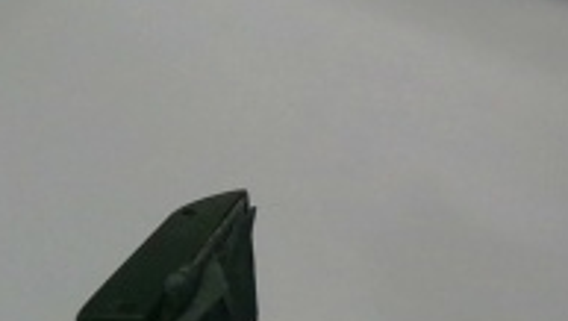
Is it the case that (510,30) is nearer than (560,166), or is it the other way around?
(560,166)

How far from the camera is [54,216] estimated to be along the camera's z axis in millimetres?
266

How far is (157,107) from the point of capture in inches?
10.97

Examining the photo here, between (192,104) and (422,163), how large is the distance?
4.17 inches

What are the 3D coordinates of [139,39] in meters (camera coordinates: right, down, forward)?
(-0.063, -0.054, 0.312)

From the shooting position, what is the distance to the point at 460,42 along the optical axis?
0.752 ft

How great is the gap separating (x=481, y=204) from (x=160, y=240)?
4.94 inches

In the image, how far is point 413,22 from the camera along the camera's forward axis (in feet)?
0.805

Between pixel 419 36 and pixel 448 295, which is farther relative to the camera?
pixel 419 36

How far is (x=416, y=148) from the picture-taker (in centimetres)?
21.1

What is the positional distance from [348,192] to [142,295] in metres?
0.143

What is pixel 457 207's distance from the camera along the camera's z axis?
191 millimetres

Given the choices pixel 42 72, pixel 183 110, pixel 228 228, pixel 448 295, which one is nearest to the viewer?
pixel 228 228

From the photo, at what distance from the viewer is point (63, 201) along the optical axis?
26.8 cm

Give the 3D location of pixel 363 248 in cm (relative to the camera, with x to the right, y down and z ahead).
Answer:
(2.5, 2.7, 19.7)

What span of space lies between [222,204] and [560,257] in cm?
11.2

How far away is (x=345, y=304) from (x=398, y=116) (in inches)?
2.78

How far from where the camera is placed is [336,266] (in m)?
0.198

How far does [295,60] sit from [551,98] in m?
0.104

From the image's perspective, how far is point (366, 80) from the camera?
0.238m

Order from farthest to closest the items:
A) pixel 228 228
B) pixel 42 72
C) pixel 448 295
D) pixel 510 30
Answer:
pixel 42 72
pixel 510 30
pixel 448 295
pixel 228 228

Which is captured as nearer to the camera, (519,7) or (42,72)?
(519,7)

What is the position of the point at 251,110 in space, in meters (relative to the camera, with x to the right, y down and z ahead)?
(-0.011, -0.019, 0.255)
